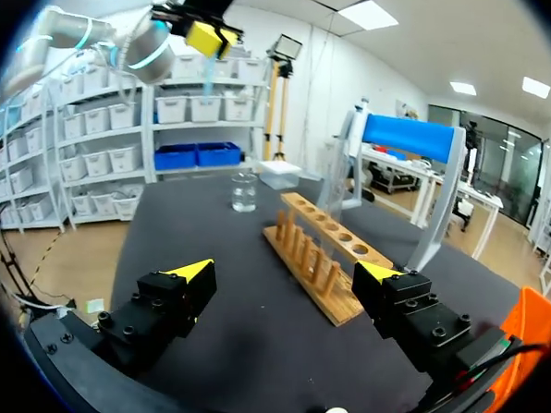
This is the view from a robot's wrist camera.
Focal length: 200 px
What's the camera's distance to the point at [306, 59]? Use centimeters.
217 cm.

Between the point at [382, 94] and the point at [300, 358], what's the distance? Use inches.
167 in.

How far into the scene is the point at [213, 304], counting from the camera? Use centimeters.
23 cm.

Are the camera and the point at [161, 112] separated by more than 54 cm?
Yes.

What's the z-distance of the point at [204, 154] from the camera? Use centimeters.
164 cm.

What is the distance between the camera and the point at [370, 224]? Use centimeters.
45 cm.

